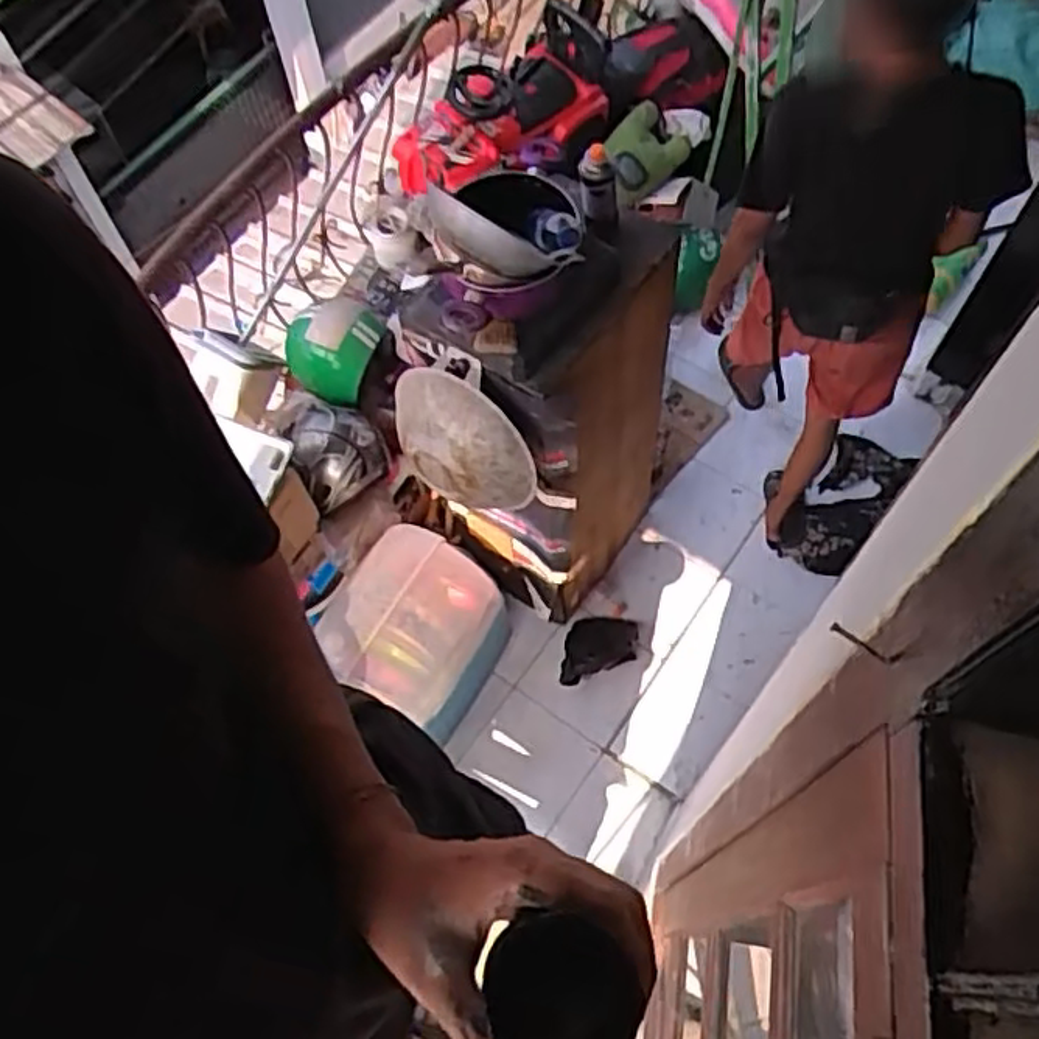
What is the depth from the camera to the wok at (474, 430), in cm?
178.5
